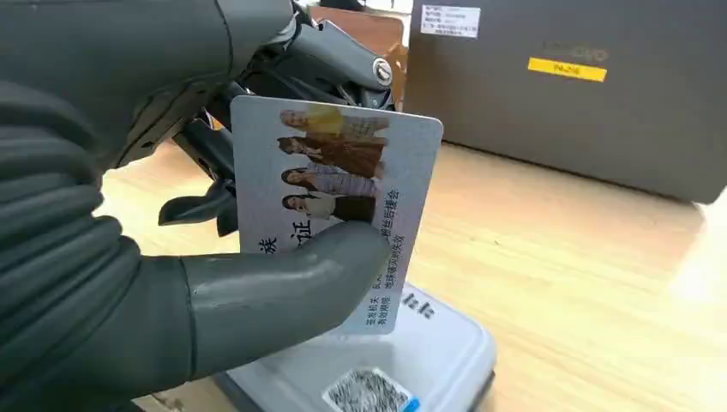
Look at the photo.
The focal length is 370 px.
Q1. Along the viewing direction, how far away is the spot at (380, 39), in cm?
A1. It's about 39.5 centimeters away.

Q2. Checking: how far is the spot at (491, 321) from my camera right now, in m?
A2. About 0.230 meters.

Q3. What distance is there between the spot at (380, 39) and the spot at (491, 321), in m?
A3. 0.309 meters

